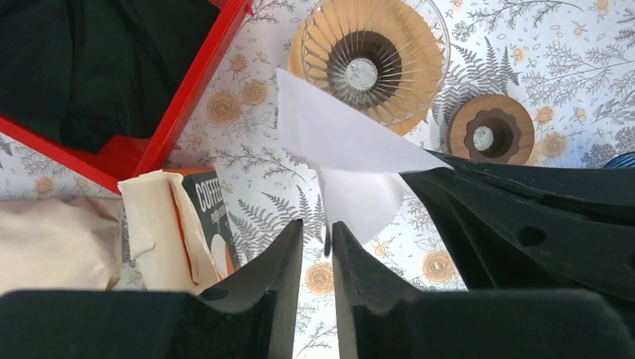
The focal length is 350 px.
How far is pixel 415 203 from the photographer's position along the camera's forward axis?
429 millimetres

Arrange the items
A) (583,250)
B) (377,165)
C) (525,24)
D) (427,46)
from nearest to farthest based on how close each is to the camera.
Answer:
(583,250) → (377,165) → (427,46) → (525,24)

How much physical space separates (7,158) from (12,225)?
0.103 m

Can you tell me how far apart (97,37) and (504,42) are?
44.5 centimetres

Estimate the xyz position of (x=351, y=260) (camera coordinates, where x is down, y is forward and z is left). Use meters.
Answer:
(0.023, 0.098, -0.009)

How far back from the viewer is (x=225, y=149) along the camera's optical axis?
1.380ft

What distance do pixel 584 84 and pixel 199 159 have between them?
477 millimetres

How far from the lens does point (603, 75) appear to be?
1.381 ft

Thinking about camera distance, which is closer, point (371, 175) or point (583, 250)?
point (583, 250)

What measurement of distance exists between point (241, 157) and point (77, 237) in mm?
189

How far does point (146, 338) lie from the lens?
31mm

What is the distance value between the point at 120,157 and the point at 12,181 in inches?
5.71

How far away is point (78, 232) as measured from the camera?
1.189ft

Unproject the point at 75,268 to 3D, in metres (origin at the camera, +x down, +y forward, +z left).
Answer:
(0.092, 0.362, 0.250)

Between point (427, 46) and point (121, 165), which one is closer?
point (427, 46)

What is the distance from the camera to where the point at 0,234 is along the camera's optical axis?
1.188 ft

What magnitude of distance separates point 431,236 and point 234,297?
396mm

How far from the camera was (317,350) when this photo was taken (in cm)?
44.1

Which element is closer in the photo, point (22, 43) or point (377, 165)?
point (377, 165)

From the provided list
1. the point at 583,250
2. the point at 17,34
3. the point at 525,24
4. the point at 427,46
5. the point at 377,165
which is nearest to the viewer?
the point at 583,250

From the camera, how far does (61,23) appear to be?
0.347 m

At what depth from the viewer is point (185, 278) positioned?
0.309m

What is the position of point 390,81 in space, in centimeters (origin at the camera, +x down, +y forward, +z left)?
(-7.8, 27.9, -5.8)
